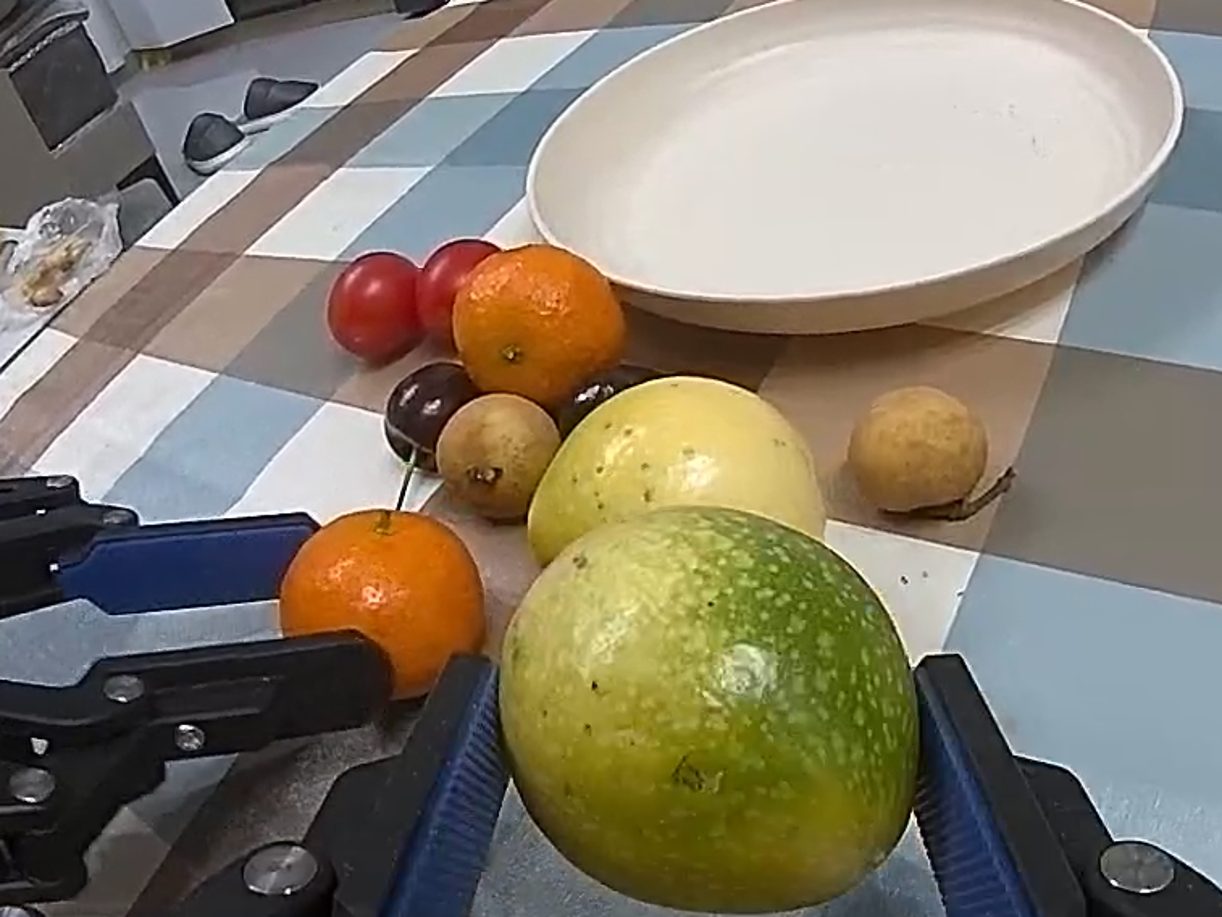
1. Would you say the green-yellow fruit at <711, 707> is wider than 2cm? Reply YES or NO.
YES
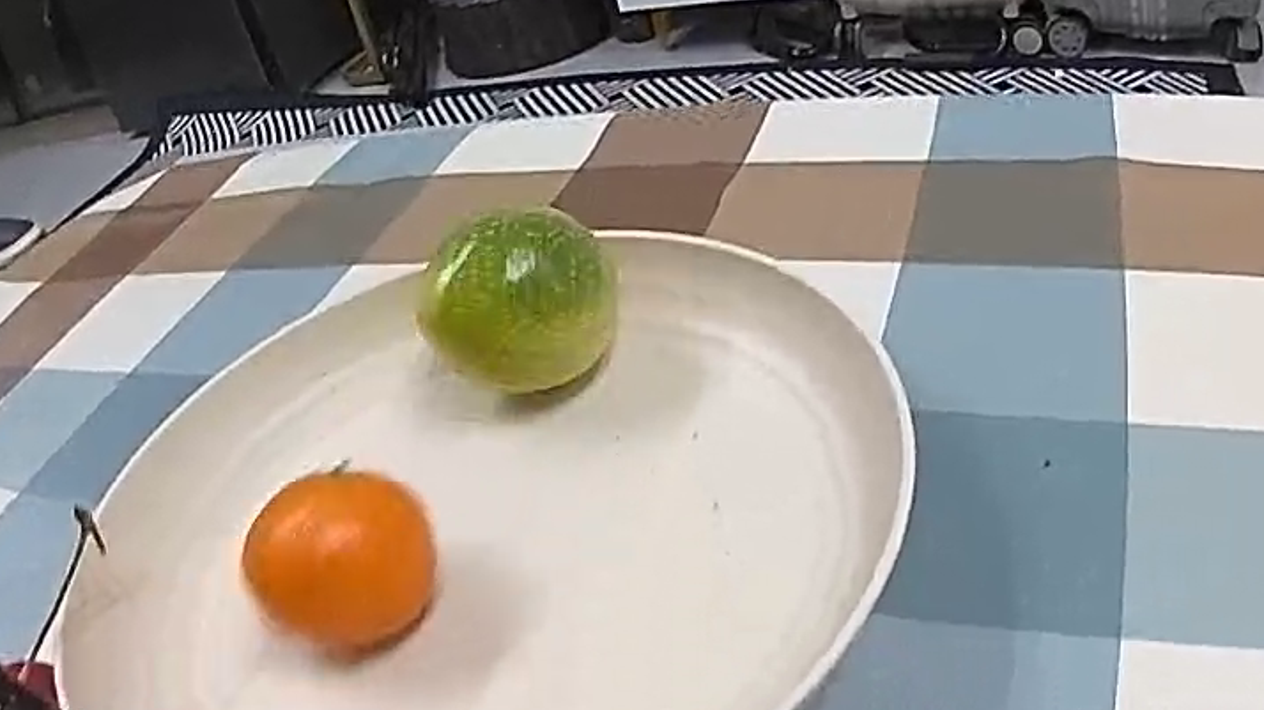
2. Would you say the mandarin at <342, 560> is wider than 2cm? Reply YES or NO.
YES
